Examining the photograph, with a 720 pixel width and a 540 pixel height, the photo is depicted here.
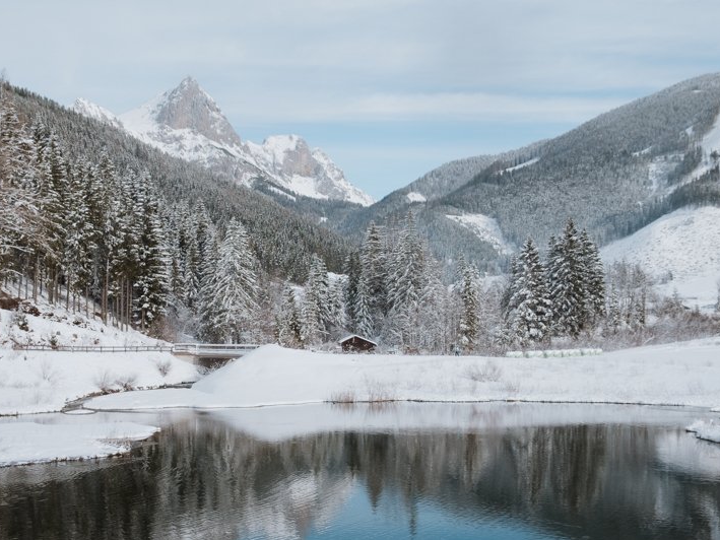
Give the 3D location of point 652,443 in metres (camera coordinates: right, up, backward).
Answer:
(15.21, -9.05, -38.45)

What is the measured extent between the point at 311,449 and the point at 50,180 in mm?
47597

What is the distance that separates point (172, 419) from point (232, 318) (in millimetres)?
35106

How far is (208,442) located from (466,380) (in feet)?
84.8

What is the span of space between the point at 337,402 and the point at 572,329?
35843 mm

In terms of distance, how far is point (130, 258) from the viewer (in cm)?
7802

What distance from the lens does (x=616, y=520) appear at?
24.7 m

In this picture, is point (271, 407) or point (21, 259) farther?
point (21, 259)

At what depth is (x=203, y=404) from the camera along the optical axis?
5045 cm

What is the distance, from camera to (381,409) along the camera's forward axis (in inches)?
2009

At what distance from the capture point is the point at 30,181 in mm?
67116

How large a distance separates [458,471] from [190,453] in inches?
499

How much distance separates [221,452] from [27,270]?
52.2m

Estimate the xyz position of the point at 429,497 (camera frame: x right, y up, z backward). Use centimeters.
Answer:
(264, -876, -2776)

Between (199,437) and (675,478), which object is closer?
(675,478)

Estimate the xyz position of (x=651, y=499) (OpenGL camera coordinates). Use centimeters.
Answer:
(1080, -856, -2734)

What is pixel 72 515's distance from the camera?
914 inches

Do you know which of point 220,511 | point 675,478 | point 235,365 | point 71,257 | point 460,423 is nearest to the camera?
point 220,511

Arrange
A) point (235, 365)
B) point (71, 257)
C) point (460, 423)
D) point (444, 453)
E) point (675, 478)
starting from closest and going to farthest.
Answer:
point (675, 478)
point (444, 453)
point (460, 423)
point (235, 365)
point (71, 257)

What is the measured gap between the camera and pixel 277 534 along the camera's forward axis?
22.5m

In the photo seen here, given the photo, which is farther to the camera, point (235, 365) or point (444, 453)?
point (235, 365)

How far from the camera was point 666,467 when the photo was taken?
32.4 meters

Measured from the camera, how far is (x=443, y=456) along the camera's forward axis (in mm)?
35132
